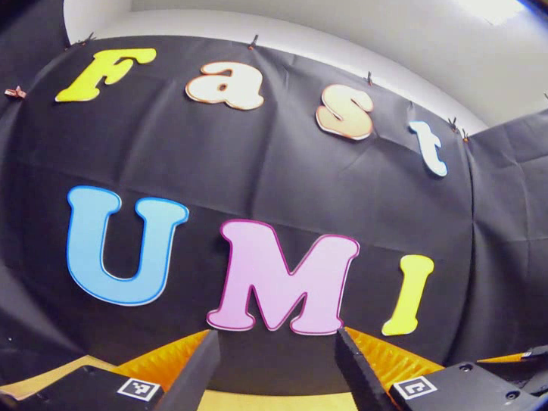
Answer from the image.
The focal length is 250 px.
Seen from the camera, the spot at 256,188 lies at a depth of 61.3 cm.
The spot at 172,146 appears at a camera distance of 59.8 cm.
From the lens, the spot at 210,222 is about 56.8 cm away.
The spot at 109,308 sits 47.5 cm from the camera.
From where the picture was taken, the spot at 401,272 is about 60.2 cm away.
